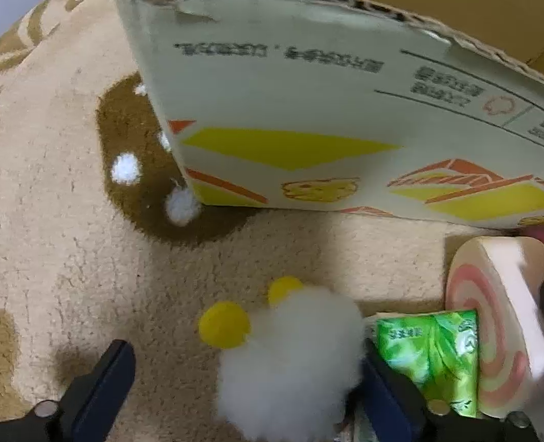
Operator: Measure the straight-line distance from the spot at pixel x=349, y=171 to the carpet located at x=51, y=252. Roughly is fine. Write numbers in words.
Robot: One hundred thirty-eight millimetres.
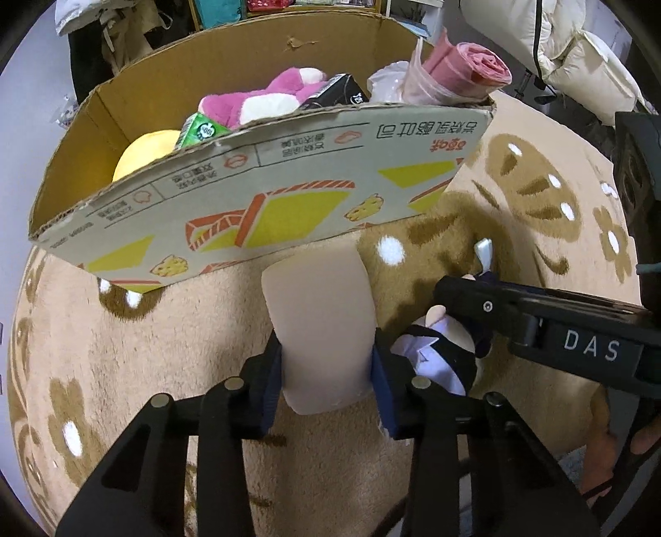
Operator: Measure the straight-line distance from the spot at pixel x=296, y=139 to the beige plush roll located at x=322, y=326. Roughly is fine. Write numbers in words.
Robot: Seventy-six millimetres.
